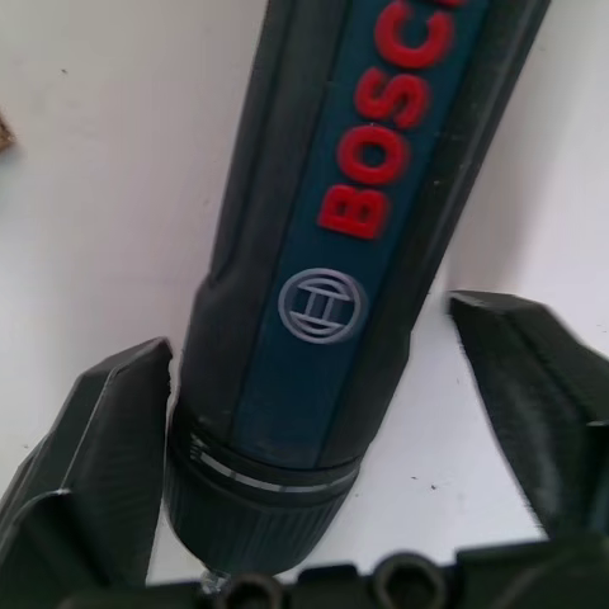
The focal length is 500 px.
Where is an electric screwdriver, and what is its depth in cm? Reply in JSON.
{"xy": [377, 98], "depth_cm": 6.4}
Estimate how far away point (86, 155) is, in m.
0.105
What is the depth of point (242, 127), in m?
0.074
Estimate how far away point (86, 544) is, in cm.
6.5
